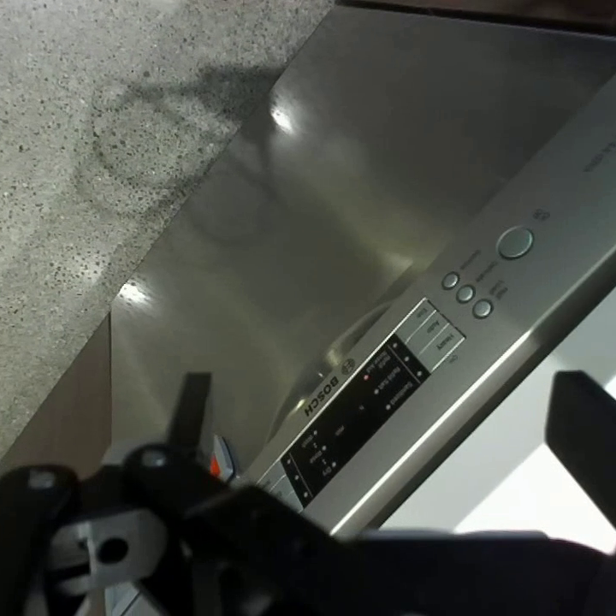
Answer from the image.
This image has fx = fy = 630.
- the dark display maximum length: 12 centimeters
- the dark display depth from viewpoint: 40 centimeters
- camera depth of the large round silver button at (515, 240): 37 centimeters
- distance between the large round silver button at (515, 240) and the dark display at (382, 386): 12 centimeters
